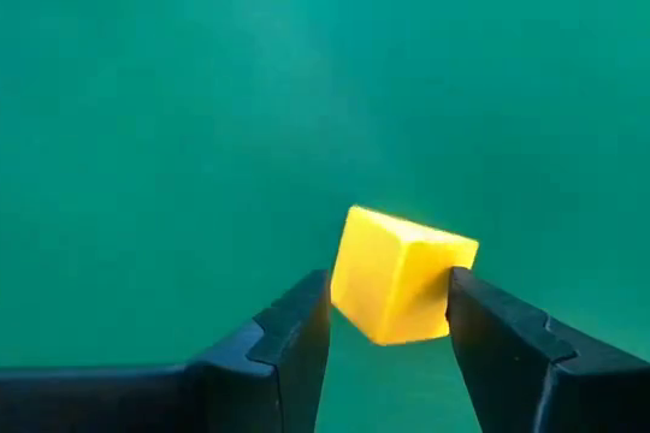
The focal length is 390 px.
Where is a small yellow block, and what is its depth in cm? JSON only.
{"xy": [399, 289], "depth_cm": 10.2}
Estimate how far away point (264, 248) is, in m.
0.126
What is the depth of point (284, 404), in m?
0.062
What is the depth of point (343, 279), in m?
0.115
